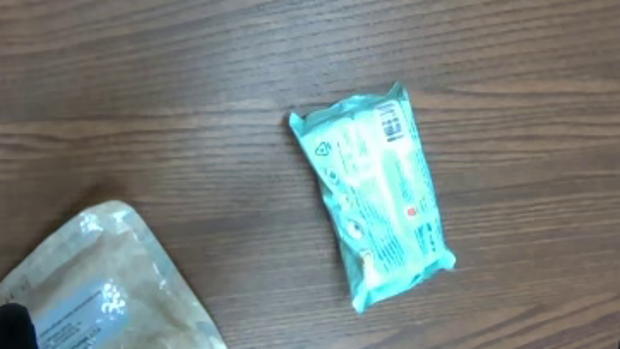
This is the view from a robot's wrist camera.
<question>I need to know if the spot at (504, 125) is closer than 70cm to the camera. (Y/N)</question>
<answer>Y</answer>
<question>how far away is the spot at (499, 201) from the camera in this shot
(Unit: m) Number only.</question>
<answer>0.394</answer>
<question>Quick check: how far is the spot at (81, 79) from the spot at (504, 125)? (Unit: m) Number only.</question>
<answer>0.282</answer>
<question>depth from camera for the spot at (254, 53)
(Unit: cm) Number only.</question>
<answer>35.2</answer>
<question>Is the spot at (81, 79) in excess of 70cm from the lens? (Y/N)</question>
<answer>N</answer>
